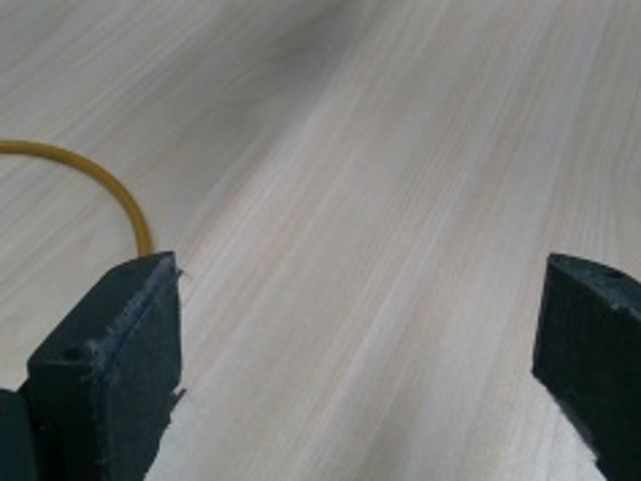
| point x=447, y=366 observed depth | 18.8 cm |
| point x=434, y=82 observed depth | 28.4 cm |
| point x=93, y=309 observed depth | 8.0 cm |
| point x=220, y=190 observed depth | 23.6 cm |
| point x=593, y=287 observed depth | 8.9 cm |
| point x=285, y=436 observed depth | 17.3 cm |
